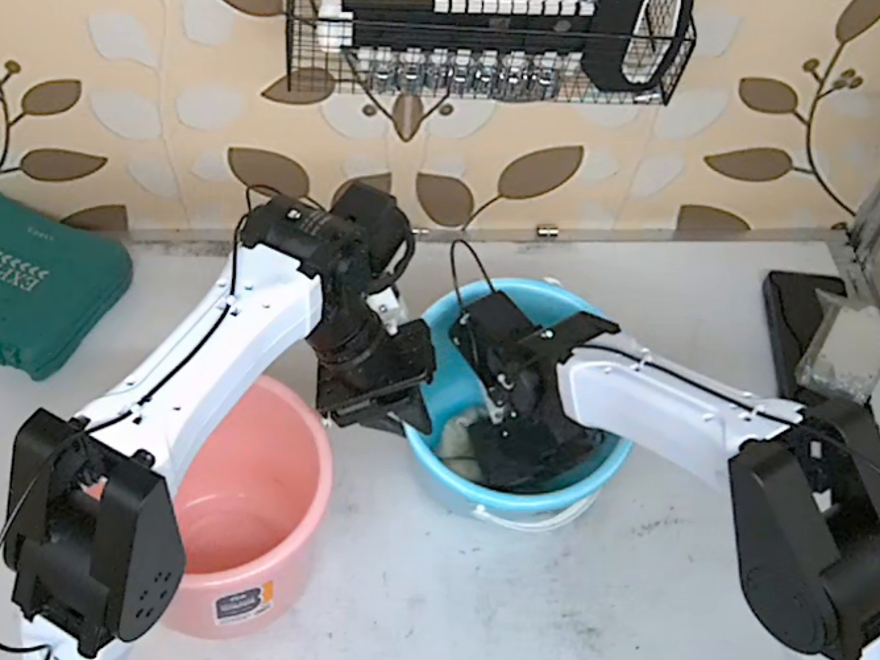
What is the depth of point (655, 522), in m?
0.971
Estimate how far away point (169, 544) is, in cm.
56.0
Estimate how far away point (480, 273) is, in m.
0.881
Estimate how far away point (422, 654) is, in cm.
89.9
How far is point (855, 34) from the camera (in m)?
1.049
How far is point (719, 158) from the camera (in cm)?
117.6
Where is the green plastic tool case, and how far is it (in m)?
(25, 279), 1.116 m
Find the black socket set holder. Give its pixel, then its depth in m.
(459, 36), 0.857 m
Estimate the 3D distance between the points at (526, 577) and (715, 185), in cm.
56.9
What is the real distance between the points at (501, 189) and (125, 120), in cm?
46.2
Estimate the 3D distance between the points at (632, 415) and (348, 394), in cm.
23.4
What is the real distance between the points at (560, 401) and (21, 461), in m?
0.386
